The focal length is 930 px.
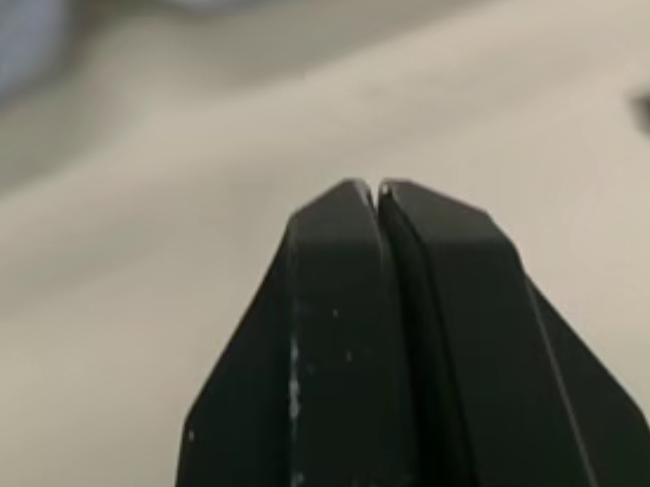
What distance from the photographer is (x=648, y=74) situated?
0.545 feet

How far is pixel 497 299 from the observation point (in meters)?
0.071

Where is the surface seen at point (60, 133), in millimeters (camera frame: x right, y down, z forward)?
(-46, -19, 156)

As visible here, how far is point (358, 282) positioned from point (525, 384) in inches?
0.58

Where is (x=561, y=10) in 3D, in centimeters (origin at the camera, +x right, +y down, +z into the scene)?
(4.3, -4.2, 16.5)

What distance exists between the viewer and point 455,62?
0.164m

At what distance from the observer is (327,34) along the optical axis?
0.528 feet

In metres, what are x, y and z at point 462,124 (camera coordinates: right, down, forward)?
(0.024, -0.021, 0.163)

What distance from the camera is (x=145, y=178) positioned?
0.157 m

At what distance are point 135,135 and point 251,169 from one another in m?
0.021

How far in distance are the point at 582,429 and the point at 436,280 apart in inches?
0.59

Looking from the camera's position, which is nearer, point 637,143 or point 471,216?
point 471,216

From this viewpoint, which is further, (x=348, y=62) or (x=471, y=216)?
(x=348, y=62)

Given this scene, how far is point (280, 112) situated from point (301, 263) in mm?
90

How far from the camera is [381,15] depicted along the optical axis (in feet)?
0.532

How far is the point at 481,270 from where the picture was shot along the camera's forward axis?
0.242 ft

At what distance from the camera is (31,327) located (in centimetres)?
15.4

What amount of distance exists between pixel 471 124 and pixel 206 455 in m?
0.110

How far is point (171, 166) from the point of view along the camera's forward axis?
157mm

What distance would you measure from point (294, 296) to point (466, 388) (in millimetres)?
15
